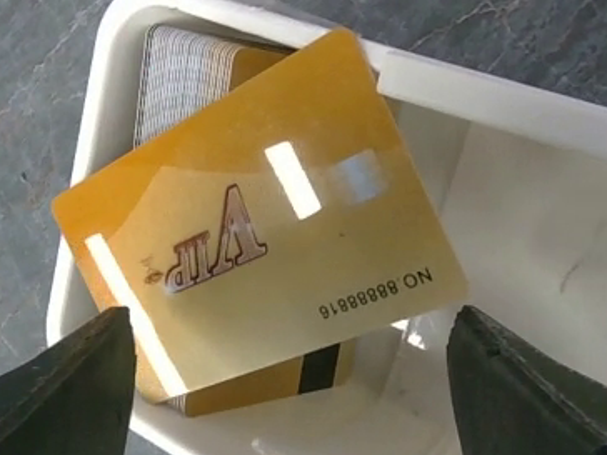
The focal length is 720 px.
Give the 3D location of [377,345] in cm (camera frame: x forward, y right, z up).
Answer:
(19.6, 2.0, -3.2)

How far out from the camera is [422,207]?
129 mm

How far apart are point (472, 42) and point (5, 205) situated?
0.184 metres

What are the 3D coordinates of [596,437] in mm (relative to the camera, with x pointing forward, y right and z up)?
(81, 33, -24)

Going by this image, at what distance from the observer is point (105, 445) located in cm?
12.3

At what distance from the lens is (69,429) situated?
0.340ft

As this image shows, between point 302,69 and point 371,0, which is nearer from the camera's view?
point 302,69

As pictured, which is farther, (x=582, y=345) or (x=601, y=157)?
(x=582, y=345)

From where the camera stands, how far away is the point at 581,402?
93mm

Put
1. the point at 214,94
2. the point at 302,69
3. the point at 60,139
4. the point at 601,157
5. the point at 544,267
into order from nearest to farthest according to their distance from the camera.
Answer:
1. the point at 601,157
2. the point at 302,69
3. the point at 214,94
4. the point at 544,267
5. the point at 60,139

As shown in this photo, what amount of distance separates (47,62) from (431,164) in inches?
5.76

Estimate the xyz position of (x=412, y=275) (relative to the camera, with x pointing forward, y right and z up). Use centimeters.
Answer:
(13.3, 2.0, -0.9)

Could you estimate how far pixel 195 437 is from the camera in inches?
6.36

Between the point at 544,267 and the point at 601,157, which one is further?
the point at 544,267

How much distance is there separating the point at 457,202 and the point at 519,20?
46 millimetres

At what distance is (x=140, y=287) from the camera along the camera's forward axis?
6.37 inches

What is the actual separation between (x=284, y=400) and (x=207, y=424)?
24 mm

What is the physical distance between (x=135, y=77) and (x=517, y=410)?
0.110 m

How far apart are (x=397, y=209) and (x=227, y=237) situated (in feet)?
0.123

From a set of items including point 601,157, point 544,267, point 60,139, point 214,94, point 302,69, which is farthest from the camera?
point 60,139

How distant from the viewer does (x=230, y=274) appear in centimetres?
15.1

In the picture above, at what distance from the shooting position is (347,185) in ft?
0.442

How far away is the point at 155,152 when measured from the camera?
0.152m
